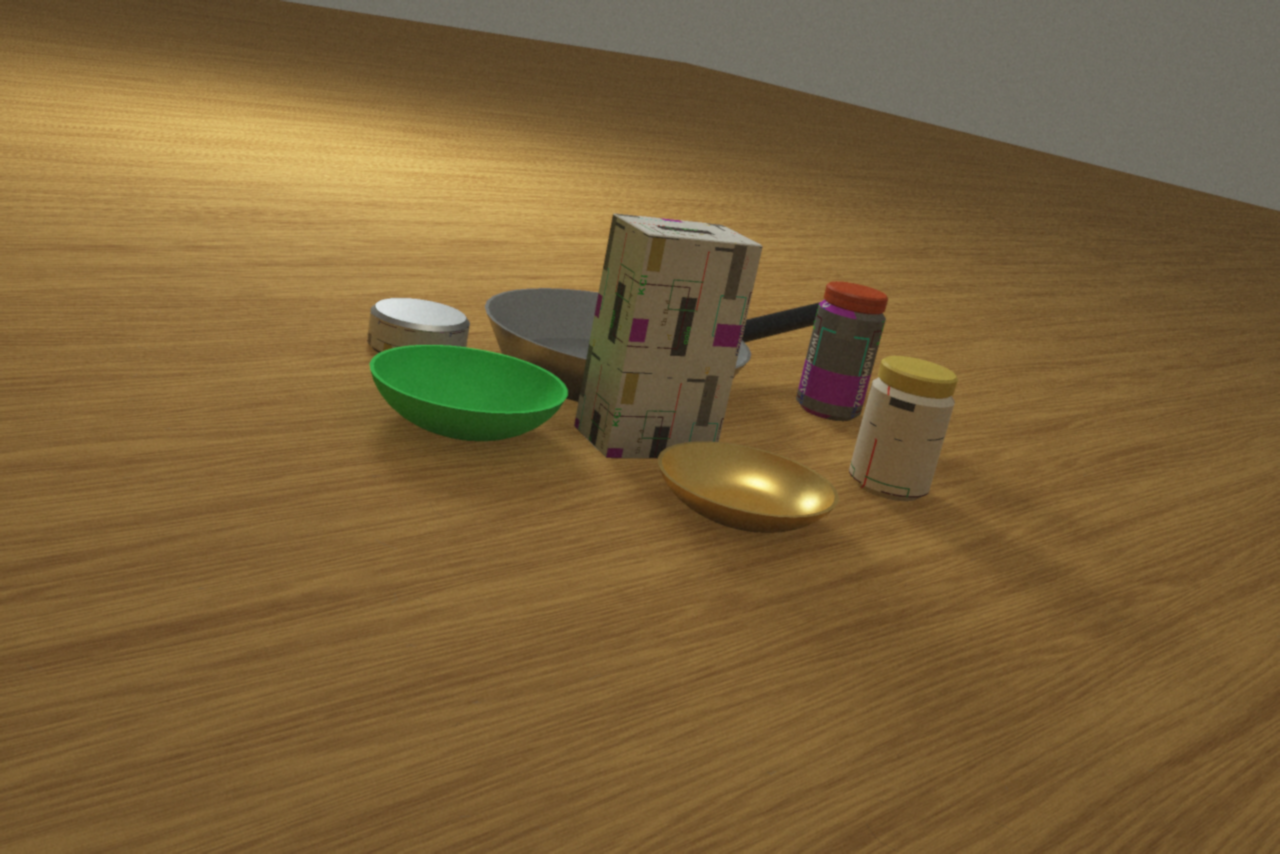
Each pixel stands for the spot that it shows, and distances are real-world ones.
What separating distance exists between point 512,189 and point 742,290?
109.8cm

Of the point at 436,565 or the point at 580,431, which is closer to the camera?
the point at 436,565

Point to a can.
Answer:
(415, 324)

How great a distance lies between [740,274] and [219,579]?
435 mm

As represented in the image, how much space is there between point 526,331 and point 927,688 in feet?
1.935

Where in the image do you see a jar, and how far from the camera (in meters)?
(903,428), 0.922 meters

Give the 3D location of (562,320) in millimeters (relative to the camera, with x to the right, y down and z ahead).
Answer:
(-74, -102, 1184)

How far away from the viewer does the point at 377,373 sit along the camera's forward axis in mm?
904

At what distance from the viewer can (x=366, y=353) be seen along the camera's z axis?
1.038 metres

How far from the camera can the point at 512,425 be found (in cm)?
86.5

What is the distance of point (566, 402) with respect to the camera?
101.7 centimetres

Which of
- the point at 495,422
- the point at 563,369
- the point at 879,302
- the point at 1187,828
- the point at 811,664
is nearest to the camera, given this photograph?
the point at 1187,828

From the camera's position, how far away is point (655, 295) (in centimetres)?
87.8

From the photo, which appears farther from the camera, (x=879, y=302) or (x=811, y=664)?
(x=879, y=302)

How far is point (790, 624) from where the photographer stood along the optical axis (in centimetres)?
71.9

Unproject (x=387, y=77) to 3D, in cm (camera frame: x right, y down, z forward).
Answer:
(-64.8, -89.6, 316.2)

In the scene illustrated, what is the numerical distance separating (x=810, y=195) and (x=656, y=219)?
1.704 m

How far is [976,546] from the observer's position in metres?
0.889

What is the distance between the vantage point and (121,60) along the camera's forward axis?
2492mm
